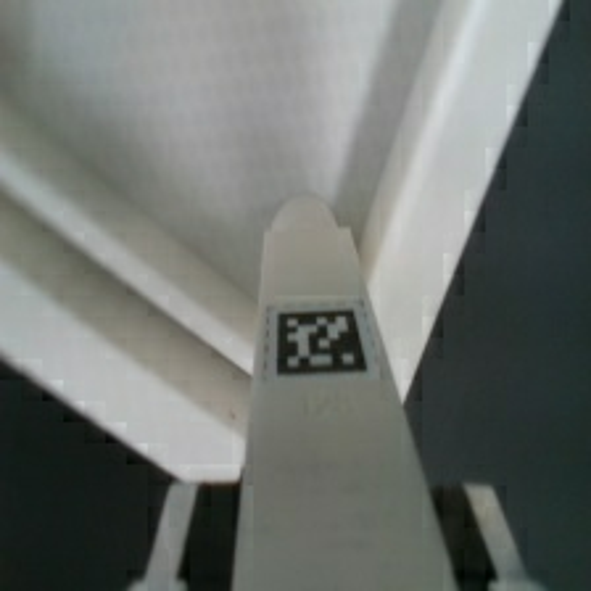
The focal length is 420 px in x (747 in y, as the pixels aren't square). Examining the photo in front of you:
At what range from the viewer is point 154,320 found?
167 millimetres

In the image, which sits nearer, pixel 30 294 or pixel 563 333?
pixel 30 294

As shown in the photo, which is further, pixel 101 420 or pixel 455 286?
pixel 455 286

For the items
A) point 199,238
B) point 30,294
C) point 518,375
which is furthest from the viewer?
point 518,375

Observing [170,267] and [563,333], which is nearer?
[170,267]

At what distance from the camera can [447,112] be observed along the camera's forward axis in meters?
0.14

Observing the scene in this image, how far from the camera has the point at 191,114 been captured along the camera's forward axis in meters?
0.17

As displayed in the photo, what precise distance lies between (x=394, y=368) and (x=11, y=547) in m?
0.19

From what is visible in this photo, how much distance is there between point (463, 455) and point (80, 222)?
0.586ft

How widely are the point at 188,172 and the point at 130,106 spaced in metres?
0.03

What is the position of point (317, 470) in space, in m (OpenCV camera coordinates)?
(0.003, 0.017, 0.070)

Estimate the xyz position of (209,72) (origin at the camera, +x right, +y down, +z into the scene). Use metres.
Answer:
(-0.035, -0.048, 0.164)

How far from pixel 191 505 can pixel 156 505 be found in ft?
0.46

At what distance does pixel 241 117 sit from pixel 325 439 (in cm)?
11.2

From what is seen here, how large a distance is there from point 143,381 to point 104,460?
0.06 meters

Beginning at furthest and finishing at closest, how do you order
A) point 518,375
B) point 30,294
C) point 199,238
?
1. point 518,375
2. point 199,238
3. point 30,294

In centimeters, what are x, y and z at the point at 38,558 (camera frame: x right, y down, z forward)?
(-13.0, 7.4, 20.6)

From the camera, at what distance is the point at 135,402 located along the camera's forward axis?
16.0cm

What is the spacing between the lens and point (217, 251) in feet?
0.59

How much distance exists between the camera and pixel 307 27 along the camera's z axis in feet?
0.53

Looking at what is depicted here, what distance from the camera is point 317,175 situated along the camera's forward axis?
0.570 ft

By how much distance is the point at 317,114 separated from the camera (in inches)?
6.64

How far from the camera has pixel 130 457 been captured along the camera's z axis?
0.20m
